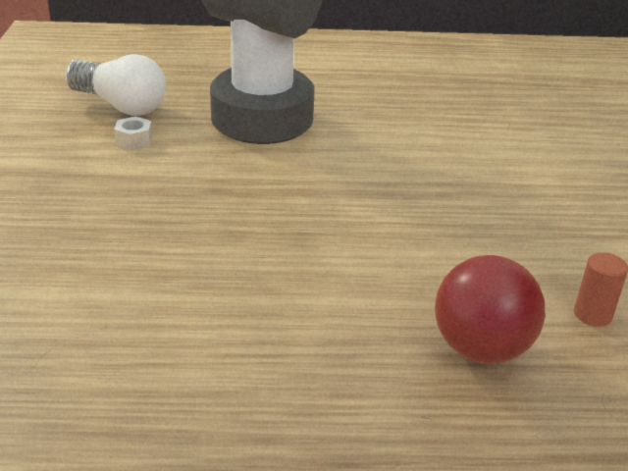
1. What distance separates the cylinder at (601,288) from the bulb at (121,82)? Round it.
38 centimetres
2. Depth reading at the bulb at (121,82)? Round it.
63 centimetres
3. Distance between the ball at (490,309) and the nut at (132,132) please
Round it.
32 centimetres
